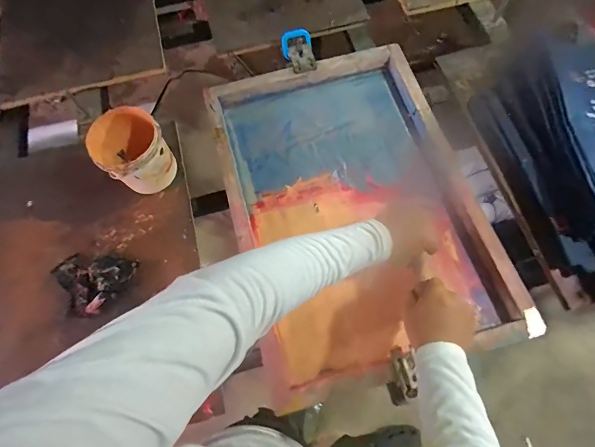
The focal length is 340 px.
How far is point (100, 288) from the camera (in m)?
0.605
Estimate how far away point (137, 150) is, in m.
0.600
